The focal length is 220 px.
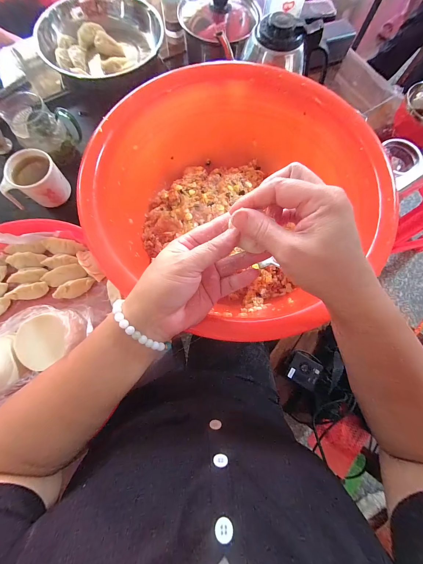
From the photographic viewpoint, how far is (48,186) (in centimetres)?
39.4

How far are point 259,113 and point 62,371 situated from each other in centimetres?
46.5

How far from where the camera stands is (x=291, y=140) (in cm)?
39.8

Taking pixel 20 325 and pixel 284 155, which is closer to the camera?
pixel 20 325

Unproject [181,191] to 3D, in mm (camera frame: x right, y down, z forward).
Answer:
(-50, -155, 382)

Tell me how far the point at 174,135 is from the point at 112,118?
0.110 m

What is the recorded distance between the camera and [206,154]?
43.6 centimetres

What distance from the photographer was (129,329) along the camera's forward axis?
0.635 ft

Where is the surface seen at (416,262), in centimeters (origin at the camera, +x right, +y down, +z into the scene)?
(111.0, -10.4, 121.4)

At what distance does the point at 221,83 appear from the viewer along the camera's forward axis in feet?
1.147

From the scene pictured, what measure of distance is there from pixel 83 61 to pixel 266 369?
0.805m

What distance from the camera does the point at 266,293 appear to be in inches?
14.50

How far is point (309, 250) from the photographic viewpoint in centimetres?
16.2

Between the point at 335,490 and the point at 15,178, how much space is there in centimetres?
60.0

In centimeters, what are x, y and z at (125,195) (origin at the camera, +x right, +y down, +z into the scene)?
(-13.6, -13.5, 35.2)

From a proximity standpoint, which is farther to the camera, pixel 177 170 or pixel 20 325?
pixel 177 170

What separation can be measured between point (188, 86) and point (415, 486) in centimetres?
55.5

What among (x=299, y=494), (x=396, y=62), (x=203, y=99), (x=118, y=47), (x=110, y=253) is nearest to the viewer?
(x=299, y=494)

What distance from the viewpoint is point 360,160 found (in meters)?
0.322

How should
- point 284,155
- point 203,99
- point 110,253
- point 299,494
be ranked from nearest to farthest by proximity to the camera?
point 299,494 < point 110,253 < point 203,99 < point 284,155

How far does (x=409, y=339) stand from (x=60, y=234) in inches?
18.72

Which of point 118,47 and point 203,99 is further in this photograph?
point 118,47

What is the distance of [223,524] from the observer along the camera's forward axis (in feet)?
0.529
